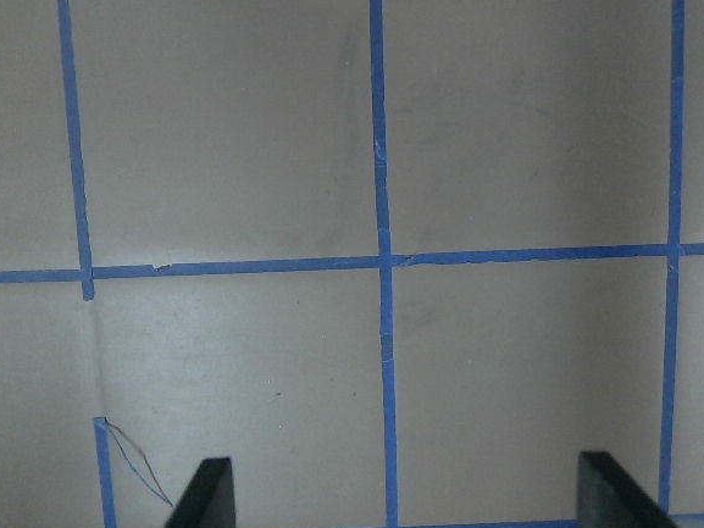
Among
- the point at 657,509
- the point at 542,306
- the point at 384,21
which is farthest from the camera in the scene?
the point at 542,306

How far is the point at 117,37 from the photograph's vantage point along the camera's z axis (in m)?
0.440

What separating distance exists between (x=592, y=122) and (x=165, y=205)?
34.8cm

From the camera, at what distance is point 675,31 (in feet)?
1.437

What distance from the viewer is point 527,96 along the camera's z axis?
44.6cm

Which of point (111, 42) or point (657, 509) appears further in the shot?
point (111, 42)

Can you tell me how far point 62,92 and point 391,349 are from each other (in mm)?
333

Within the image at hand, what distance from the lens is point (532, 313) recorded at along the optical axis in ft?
1.549

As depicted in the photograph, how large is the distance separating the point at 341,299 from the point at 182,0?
264mm

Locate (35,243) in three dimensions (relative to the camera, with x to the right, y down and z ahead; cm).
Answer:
(-25.7, -1.7, 46.3)

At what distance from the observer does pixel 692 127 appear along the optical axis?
1.474ft

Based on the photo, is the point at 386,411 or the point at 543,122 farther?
the point at 386,411

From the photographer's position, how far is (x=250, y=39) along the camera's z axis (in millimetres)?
440

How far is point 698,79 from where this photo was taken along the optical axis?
444 mm

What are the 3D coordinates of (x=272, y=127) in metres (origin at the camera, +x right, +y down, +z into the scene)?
(-0.063, -0.108, 0.450)

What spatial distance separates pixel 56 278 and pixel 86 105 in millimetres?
142

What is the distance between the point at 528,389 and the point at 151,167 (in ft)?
1.189

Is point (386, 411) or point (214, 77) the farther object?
point (386, 411)

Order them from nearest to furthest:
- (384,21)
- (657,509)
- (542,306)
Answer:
(657,509)
(384,21)
(542,306)

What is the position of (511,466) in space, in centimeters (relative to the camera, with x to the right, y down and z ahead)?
(13.9, 17.7, 49.2)

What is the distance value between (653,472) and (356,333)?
0.952 ft

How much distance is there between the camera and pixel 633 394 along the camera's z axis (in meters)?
0.482

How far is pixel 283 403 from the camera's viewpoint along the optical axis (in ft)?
1.587
